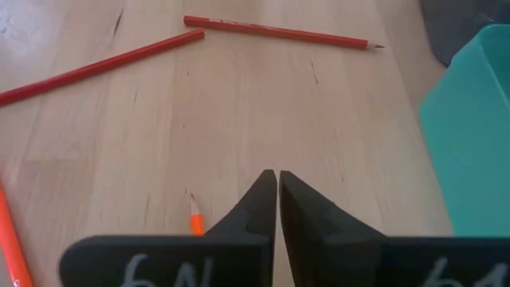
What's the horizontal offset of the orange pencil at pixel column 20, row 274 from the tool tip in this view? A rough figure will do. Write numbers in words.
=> Left fourteen centimetres
